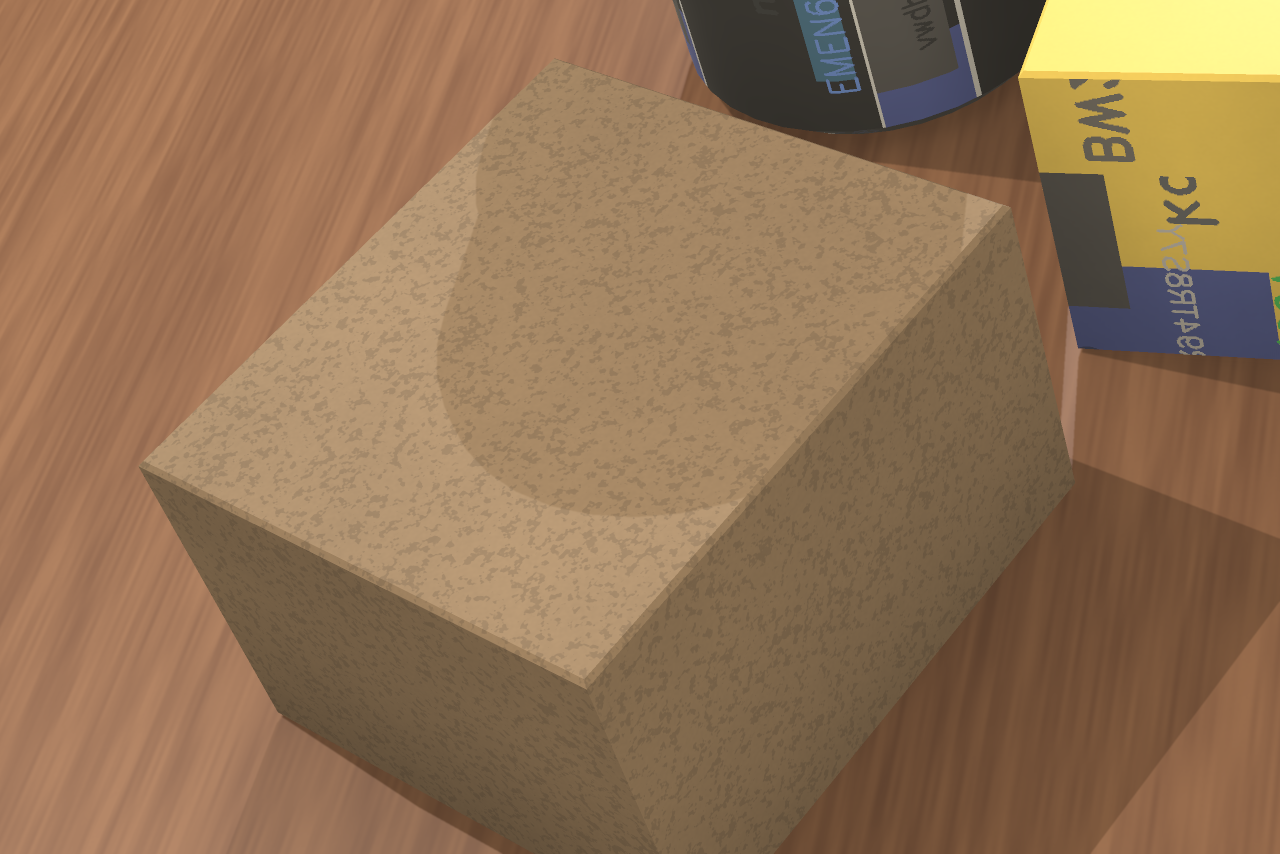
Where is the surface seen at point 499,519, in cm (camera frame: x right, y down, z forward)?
(-2.0, 1.3, 40.8)

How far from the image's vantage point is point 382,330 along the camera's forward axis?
1.451 ft

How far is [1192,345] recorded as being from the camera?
1.569ft

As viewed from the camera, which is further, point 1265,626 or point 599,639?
point 1265,626

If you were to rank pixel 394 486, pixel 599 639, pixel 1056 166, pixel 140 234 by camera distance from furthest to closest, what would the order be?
1. pixel 140 234
2. pixel 1056 166
3. pixel 394 486
4. pixel 599 639

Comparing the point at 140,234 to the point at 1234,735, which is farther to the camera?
the point at 140,234

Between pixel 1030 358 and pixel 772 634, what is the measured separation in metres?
0.065

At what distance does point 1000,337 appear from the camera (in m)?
0.435

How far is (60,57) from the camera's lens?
0.630 meters

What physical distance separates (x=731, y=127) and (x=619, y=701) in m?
0.107

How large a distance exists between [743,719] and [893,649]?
0.036m

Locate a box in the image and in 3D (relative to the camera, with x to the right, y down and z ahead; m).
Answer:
(627, 470), at (-0.002, 0.006, 0.408)

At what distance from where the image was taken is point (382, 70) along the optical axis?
0.596 metres

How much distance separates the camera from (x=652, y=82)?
1.868ft

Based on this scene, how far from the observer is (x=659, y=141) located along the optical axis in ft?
1.496

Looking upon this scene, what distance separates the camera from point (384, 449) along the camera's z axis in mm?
424

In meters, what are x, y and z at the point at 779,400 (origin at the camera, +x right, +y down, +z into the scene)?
(0.020, -0.004, 0.409)

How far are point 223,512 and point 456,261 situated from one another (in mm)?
55
